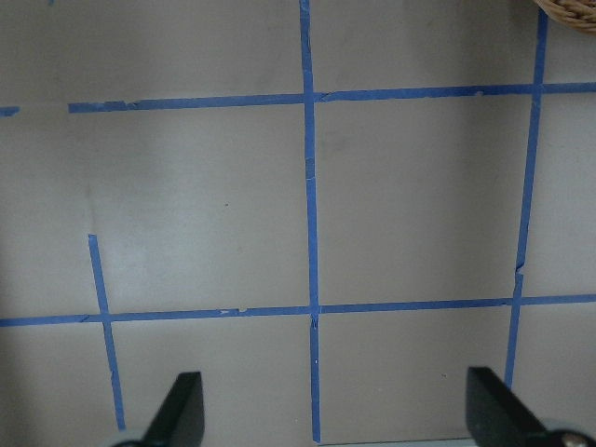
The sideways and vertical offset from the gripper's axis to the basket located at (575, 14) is 22 cm to the right and 21 cm up.
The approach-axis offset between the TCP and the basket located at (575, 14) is 22 cm.
